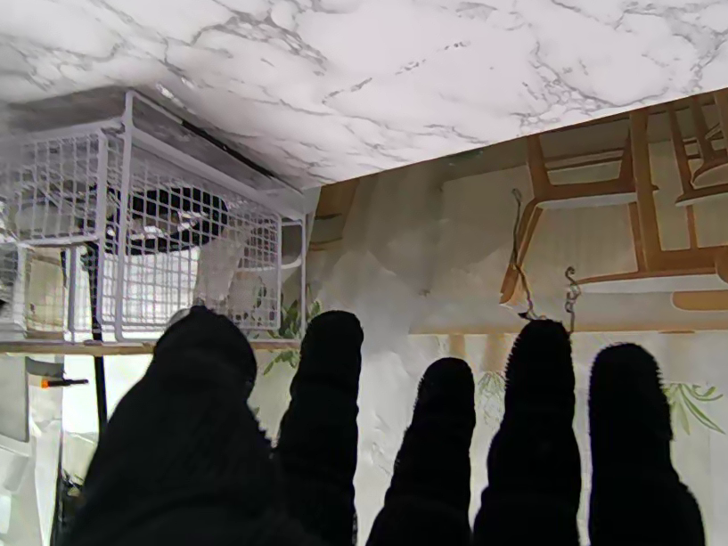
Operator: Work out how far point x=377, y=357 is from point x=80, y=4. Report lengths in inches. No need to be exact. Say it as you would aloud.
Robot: twenty-two inches
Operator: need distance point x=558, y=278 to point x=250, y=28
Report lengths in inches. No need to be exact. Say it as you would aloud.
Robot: eighteen inches
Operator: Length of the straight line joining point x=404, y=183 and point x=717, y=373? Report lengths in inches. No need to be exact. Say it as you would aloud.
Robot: twenty-one inches
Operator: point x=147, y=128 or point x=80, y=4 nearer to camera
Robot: point x=80, y=4
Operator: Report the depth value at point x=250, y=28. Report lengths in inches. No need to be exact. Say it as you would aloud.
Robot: eleven inches
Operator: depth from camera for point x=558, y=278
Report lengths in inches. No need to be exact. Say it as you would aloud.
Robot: twenty-four inches
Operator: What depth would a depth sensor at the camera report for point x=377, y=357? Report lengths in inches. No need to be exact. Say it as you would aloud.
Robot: twenty-nine inches
